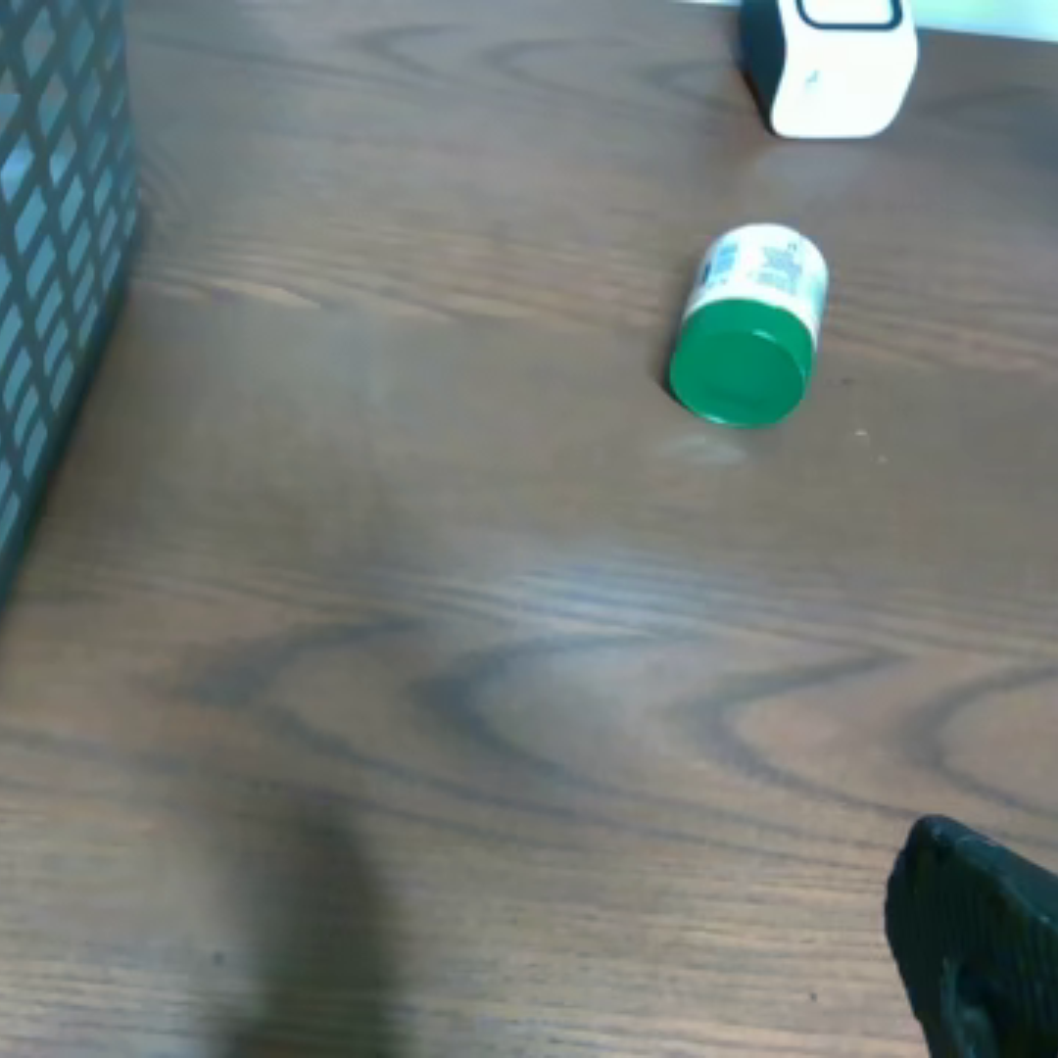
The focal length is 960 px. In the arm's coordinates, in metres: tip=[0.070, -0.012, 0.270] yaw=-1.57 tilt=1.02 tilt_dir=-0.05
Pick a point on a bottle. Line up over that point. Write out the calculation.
Bottle: pixel (753, 307)
Where the gripper would land: (356, 1055)
Offset right in the picture ≈ 0.170 m
Offset up in the picture ≈ 0.309 m
Picture right, in the arm's axes = (cos(yaw), sin(yaw)) = (cos(-1.57), sin(-1.57)) = (0.001, -1.000)
Picture up, in the arm's axes = (-sin(yaw), cos(yaw)) = (1.000, 0.001)
Move = offset right × picture right + offset up × picture up = 0.170 × (0.001, -1.000) + 0.309 × (1.000, 0.001) = (0.309, -0.170) m
Target = tip + move = (0.070, -0.012) + (0.309, -0.170) = (0.379, -0.182) m
Distance to move = √(0.309² + (-0.170)²) = 0.353 m
Lined up to begin with (within 0.02 m)? 0.353 ≥ 0.02, so no
